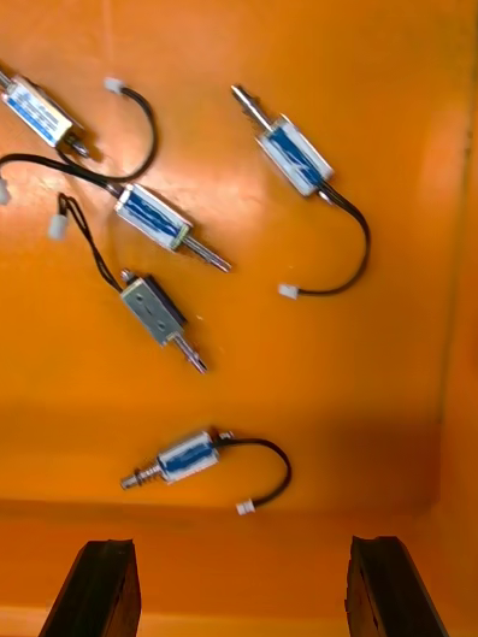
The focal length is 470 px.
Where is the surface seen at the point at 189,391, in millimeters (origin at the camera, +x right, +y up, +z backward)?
(-24, -36, -230)

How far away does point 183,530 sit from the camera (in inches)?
9.02

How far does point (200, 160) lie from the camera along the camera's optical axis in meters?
0.208

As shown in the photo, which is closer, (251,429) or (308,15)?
(308,15)

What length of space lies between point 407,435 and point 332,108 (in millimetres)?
153

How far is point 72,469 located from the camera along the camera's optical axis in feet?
0.795

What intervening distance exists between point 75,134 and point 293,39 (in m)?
0.099

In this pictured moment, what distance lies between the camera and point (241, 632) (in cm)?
17.9

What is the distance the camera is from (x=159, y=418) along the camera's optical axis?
0.767ft

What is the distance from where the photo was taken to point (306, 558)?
0.210 m

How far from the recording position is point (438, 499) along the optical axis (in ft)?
0.738

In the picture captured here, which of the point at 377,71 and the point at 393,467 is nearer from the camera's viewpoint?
the point at 377,71

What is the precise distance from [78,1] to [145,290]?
12.3 centimetres

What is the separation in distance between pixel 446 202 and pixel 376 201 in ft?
0.098

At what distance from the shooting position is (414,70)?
0.195m

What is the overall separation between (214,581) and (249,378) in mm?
89

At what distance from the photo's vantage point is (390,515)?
234mm

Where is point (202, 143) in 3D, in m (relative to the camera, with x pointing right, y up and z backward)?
(-0.016, 0.076, -0.207)

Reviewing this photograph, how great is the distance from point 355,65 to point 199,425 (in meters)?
0.175

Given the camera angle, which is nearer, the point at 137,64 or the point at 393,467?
the point at 137,64

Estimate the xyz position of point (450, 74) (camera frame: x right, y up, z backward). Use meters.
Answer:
(0.087, 0.100, -0.194)
